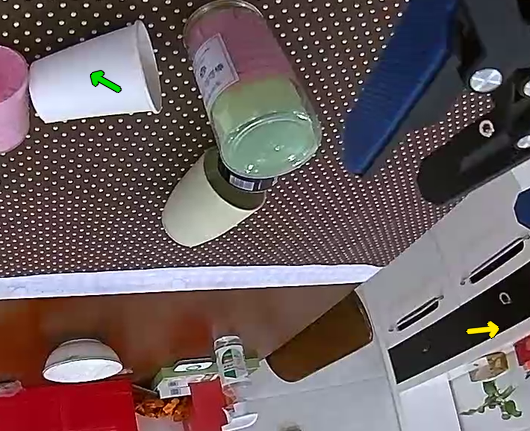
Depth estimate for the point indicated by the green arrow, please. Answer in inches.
11.4 inches.
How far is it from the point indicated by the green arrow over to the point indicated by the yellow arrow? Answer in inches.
56.5 inches.
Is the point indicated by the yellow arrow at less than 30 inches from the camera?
Nope.
